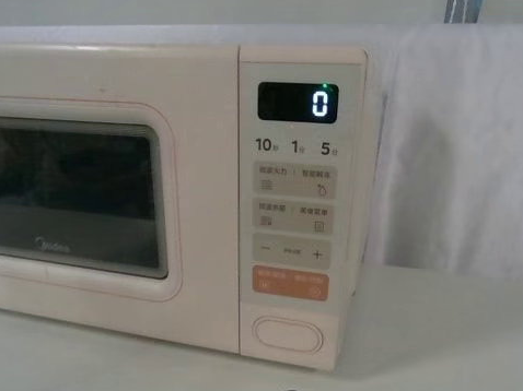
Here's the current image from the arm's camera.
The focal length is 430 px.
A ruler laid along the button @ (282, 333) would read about 6 centimetres.
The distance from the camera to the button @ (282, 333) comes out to 35 centimetres.
